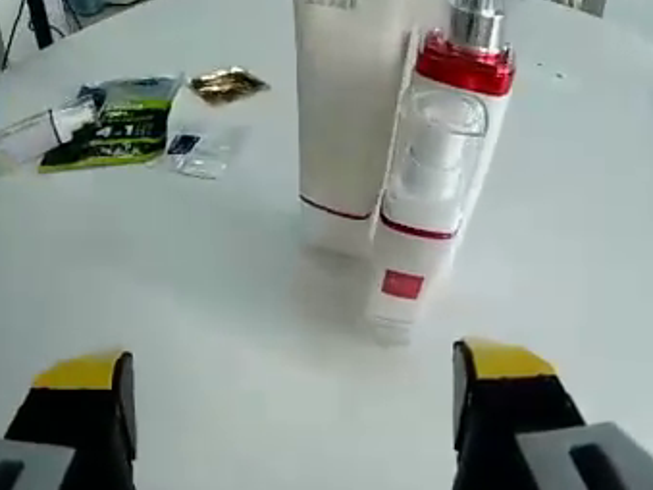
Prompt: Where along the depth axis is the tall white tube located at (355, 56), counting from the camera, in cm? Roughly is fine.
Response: 15cm

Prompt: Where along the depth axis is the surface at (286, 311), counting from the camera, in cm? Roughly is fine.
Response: 21cm

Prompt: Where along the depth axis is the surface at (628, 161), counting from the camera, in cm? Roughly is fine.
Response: 31cm

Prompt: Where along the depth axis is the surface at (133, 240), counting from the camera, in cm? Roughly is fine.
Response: 23cm

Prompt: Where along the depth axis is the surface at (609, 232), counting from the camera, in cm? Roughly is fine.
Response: 25cm

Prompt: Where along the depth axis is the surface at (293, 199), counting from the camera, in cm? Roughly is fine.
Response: 26cm

